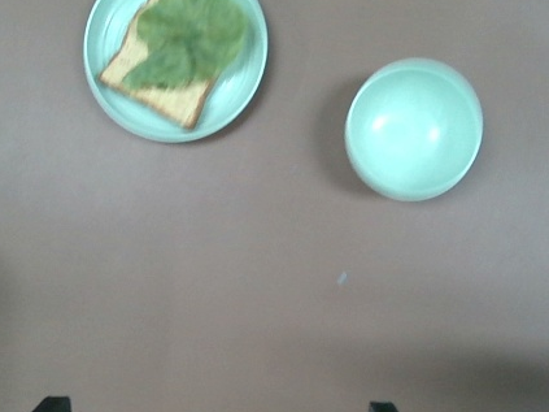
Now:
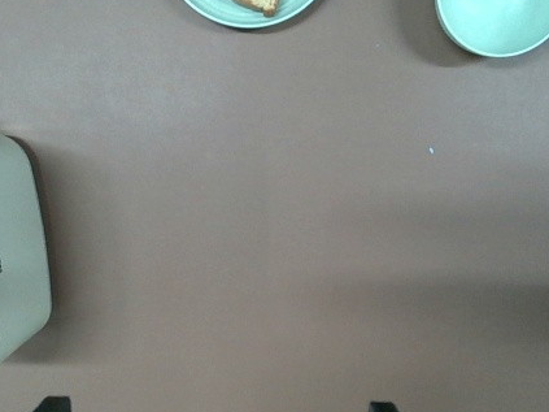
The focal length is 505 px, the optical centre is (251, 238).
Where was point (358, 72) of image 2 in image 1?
[272, 192]
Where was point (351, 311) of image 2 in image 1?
out of view
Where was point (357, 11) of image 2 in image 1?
[275, 134]
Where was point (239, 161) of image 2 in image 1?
[145, 267]
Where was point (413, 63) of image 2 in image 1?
[327, 190]
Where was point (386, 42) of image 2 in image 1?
[301, 167]
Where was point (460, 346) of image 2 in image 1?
out of view
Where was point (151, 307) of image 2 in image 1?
hidden
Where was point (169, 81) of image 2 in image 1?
[84, 180]
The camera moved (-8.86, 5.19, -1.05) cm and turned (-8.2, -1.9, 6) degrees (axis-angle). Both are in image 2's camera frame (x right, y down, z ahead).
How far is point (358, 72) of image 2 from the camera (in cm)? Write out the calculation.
Match in image 1: (272, 192)
Lens distortion: small
With the camera's turn undone = (272, 192) rotated by (8.2, 1.9, -6) degrees = (281, 115)
Disparity in x = 281 - 358 = -77 px
Pixels from centre = 281 - 251 = 30 px
Depth = (focal length * move right - pixels from centre * move ahead) / disparity = (505 * (-8.86) - 30 * (-1.05)) / (-77) = (-4474.3 - (-31.5)) / (-77) = -4442.8 / (-77) = 57.7 cm
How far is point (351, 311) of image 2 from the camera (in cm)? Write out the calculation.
Match in image 1: out of view, so can't triangulate
Estimated depth: about 62.3 cm
